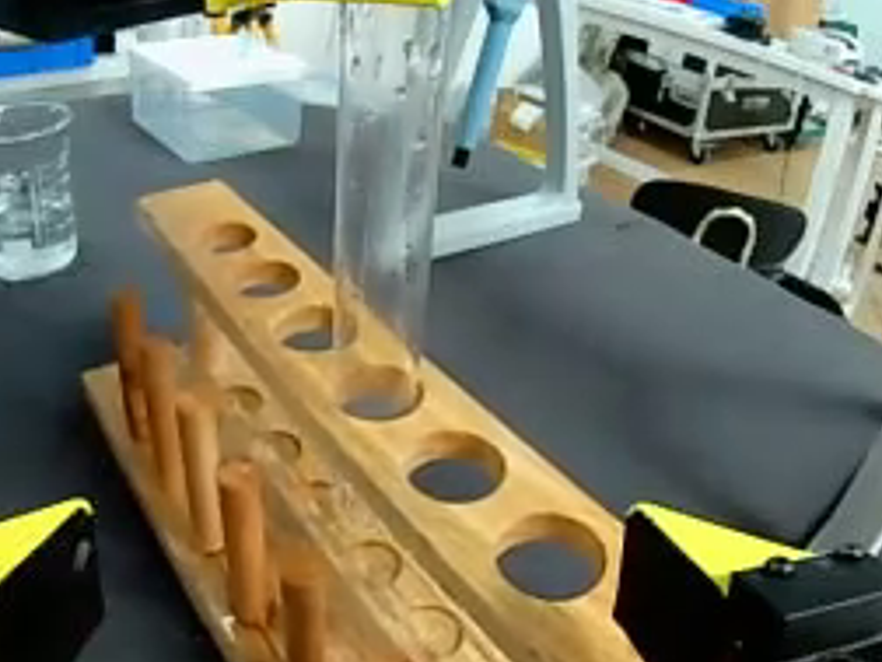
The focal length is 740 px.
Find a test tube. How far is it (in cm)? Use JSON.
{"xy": [393, 47], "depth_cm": 12.9}
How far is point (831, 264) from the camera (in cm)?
161.5
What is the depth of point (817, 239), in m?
1.645
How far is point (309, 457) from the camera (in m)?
0.255
